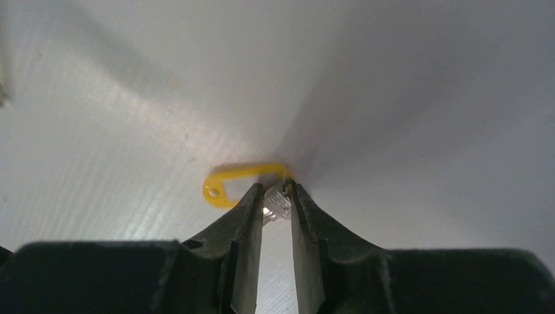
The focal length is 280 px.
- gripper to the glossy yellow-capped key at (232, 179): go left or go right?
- Left
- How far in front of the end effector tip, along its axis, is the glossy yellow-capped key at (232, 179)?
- Approximately 0.6 cm
